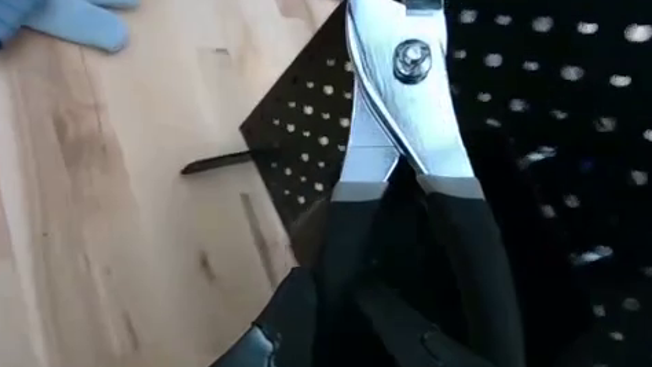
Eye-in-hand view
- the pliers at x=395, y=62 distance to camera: 9.9 centimeters
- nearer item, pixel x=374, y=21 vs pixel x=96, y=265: pixel x=374, y=21
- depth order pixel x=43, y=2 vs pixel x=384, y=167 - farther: pixel x=43, y=2
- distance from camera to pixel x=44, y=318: 26.7 centimeters
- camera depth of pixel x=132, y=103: 36.7 centimeters
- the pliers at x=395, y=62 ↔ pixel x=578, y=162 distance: 14.9 centimeters
